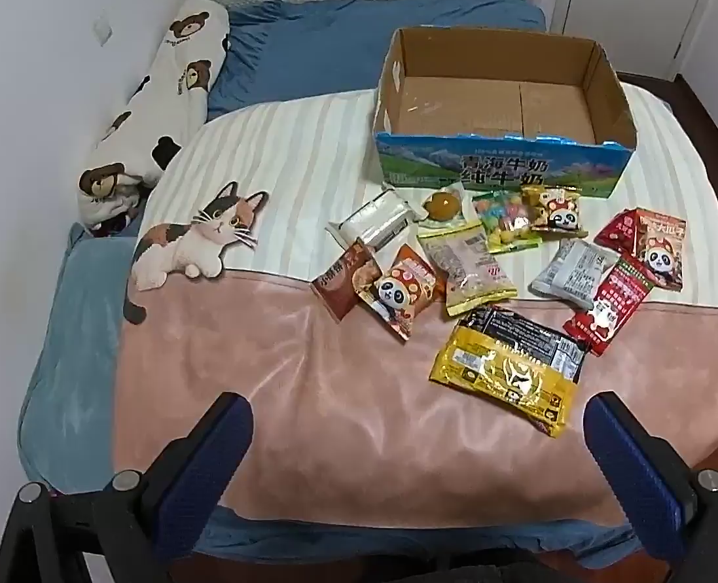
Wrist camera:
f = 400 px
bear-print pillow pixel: <153, 114>
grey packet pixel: <572, 274>
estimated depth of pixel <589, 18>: 1382 mm
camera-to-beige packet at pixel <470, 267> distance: 451 mm
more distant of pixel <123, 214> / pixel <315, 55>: pixel <315, 55>
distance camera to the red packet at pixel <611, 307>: 394 mm
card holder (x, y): no card holder in this image
